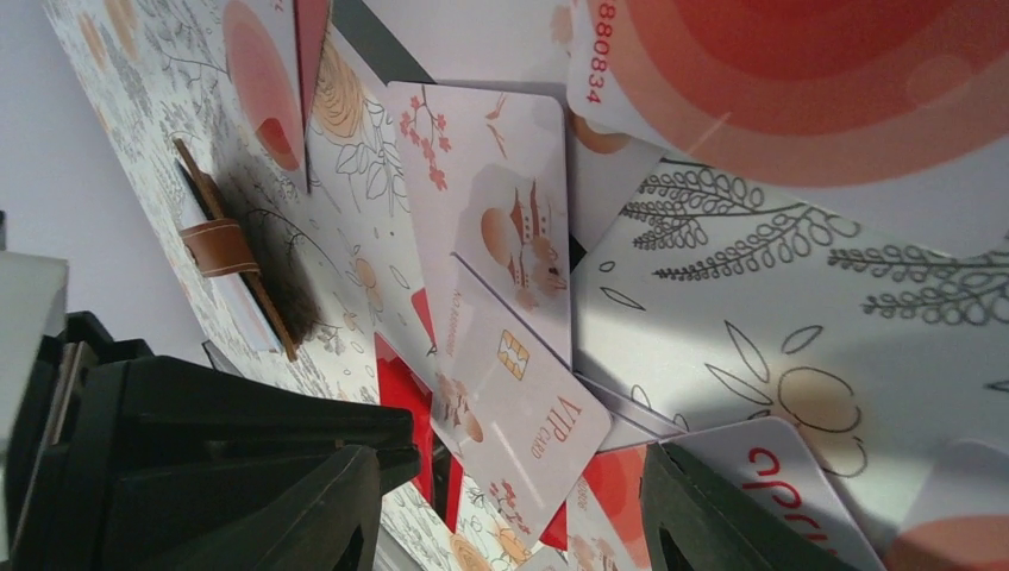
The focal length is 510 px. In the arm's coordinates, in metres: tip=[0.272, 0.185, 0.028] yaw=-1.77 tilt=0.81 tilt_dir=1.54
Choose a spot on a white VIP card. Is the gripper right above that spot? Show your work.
White VIP card: pixel (754, 451)
Where the gripper would land: (587, 416)
Offset right in the image ≈ 0.032 m
Offset up in the image ≈ 0.014 m, after correcting for the viewing angle (in raw pixels, the point is below the landing spot)
Image right, in the arm's axes = (cos(yaw), sin(yaw)) = (cos(-1.77), sin(-1.77)) = (-0.198, -0.980)
Image up, in the arm's axes = (-sin(yaw), cos(yaw)) = (0.980, -0.198)
Move = offset right · image right + offset up · image up = 0.032 · (-0.198, -0.980) + 0.014 · (0.980, -0.198) = (0.007, -0.034) m
Goal = tip + move = (0.272, 0.185) + (0.007, -0.034) = (0.279, 0.151) m
Distance to move = √(0.007² + (-0.034)²) = 0.035 m
Lined up (within 0.02 m)? 0.035 ≥ 0.02, so no
